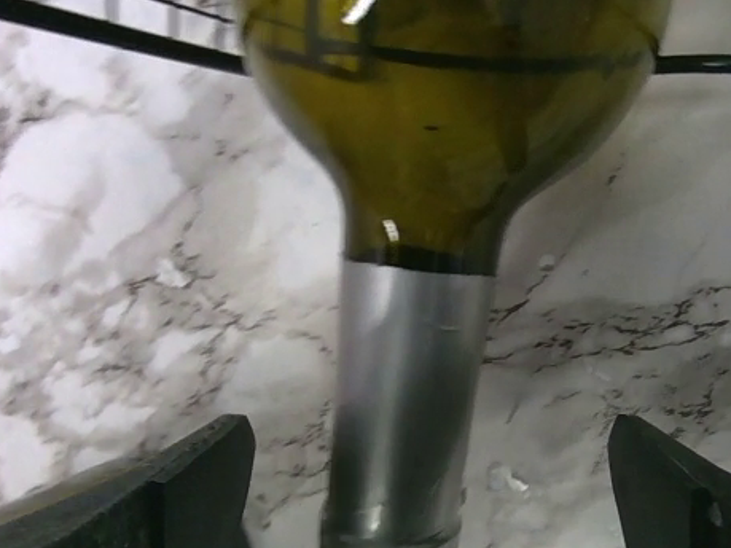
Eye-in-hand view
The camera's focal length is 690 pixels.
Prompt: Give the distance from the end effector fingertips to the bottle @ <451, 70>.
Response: approximately 7.7 centimeters

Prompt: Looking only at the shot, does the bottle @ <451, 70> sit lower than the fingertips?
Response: no

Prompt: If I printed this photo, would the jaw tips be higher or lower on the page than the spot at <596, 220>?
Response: lower

